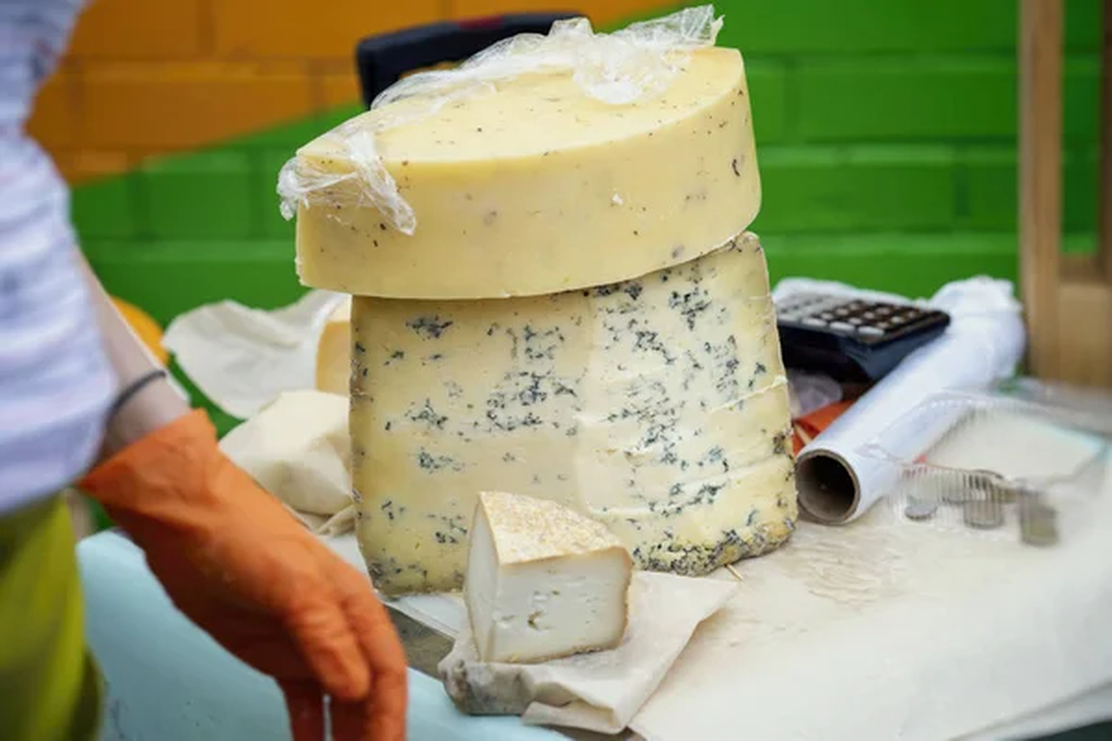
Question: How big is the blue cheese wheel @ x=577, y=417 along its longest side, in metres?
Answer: 0.26 m.

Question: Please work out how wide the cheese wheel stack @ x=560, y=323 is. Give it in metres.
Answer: 0.27 m.

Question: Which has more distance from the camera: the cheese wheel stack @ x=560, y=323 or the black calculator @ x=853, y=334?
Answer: The black calculator.

